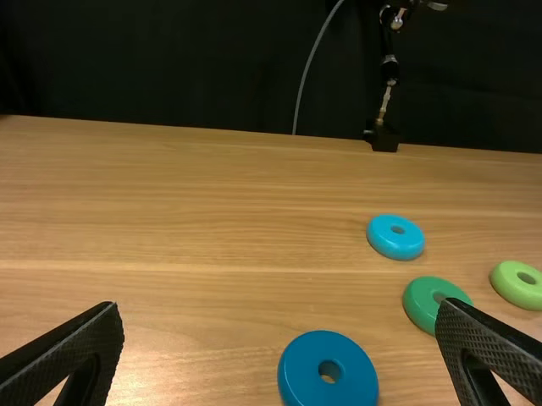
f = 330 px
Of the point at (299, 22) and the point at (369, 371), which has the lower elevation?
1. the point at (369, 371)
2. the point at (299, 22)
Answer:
1.
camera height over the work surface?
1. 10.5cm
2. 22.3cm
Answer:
2.
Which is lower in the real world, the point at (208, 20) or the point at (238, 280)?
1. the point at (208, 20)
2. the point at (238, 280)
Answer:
2.
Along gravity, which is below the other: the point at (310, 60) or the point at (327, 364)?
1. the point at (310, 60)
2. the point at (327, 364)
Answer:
2.
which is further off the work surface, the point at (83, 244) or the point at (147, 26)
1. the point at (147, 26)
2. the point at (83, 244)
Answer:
1.
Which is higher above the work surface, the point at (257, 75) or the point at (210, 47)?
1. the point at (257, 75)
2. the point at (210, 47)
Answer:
2.
